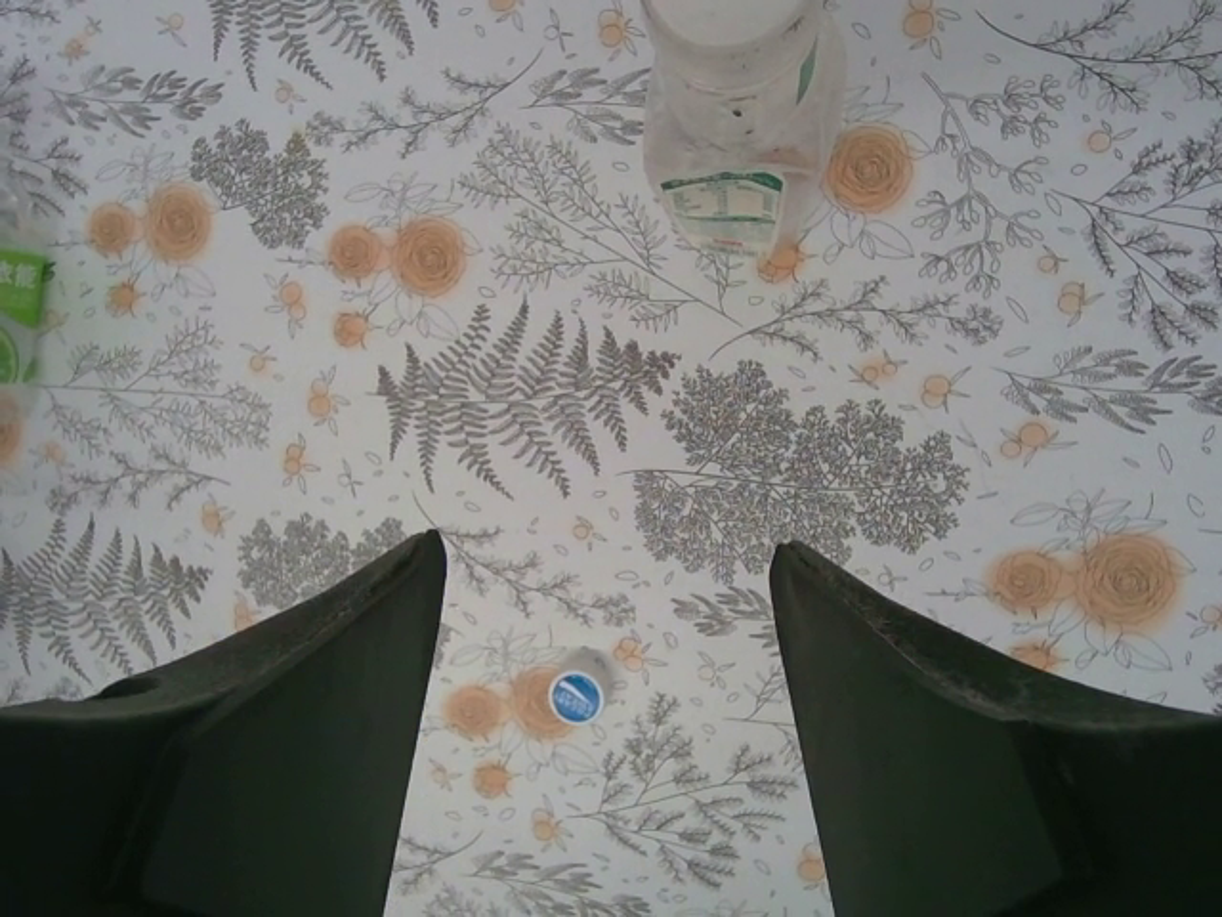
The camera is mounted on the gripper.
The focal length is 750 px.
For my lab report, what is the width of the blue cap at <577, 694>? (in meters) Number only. 0.027
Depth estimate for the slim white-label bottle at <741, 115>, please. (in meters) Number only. 0.191
